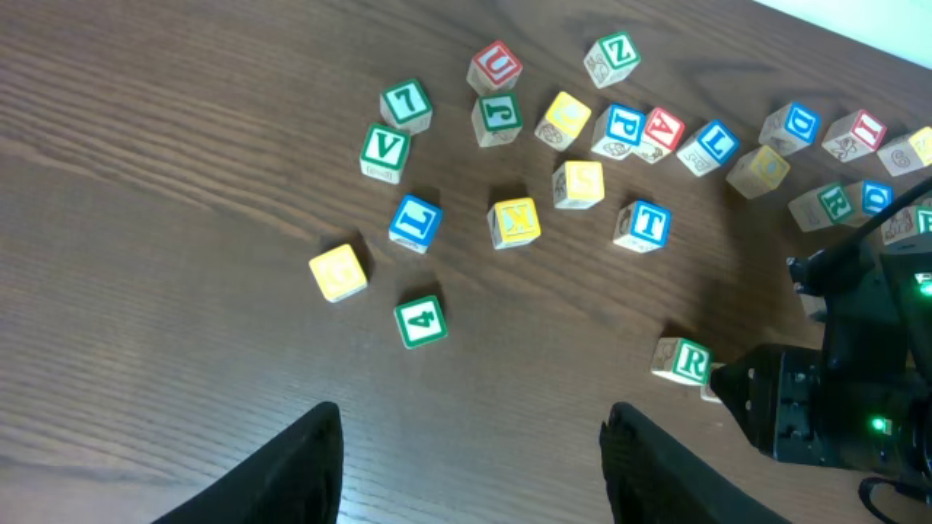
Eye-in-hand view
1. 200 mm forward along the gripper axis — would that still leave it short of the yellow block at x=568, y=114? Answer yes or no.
yes
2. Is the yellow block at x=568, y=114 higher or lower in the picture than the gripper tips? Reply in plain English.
The yellow block at x=568, y=114 is higher in the picture.
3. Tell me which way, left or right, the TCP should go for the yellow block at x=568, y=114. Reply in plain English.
The yellow block at x=568, y=114 lies to the gripper's right.
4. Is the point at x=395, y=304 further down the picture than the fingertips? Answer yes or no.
No.
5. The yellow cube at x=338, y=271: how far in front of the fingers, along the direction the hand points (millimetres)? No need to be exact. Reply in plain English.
In the pointing direction, the distance still to close between the jaws and the yellow cube at x=338, y=271 is 217 mm.
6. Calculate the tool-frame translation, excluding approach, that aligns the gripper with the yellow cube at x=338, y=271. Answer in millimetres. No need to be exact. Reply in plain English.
To line the gripper up with the yellow cube at x=338, y=271 in its own frame, it should move 89 mm left and 76 mm down.
